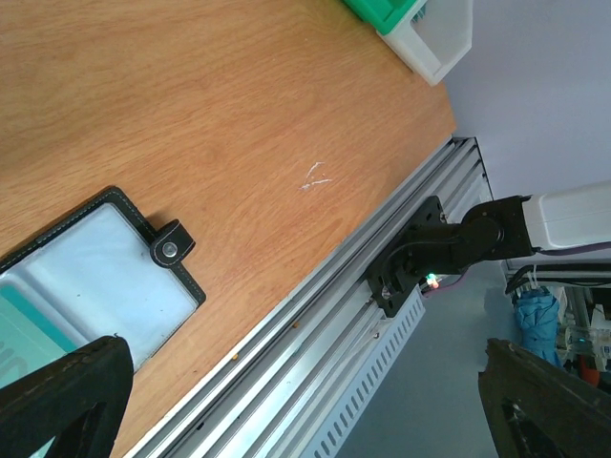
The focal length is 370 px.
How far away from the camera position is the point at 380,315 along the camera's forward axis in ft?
1.42

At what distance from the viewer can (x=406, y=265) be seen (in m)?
0.46

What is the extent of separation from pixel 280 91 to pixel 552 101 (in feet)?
1.54

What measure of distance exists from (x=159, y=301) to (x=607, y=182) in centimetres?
38.7

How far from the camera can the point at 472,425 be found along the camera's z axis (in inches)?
22.71

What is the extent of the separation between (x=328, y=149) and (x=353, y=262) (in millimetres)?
127

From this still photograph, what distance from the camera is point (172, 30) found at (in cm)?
28.1

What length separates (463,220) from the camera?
41.2cm

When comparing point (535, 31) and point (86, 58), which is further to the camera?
point (535, 31)

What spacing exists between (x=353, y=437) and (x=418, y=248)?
0.22 metres

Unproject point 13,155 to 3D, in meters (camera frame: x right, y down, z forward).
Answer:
(-0.163, -0.040, 0.209)

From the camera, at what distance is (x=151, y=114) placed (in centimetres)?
26.6

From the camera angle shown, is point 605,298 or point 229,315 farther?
point 605,298

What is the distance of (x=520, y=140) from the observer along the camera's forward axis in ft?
2.08

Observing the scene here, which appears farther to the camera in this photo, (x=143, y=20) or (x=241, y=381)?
(x=241, y=381)

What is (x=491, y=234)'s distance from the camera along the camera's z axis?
381 mm

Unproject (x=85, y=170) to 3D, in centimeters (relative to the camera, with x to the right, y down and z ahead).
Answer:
(-13.7, -3.5, 23.4)

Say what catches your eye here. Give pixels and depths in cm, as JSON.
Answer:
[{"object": "teal card", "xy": [19, 324], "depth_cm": 19.7}]
